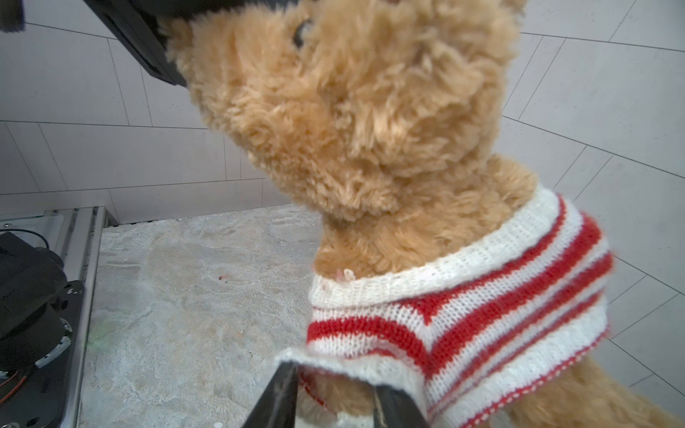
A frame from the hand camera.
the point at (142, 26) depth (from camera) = 0.097 meters
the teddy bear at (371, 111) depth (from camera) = 0.074 meters
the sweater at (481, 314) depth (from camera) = 0.089 meters
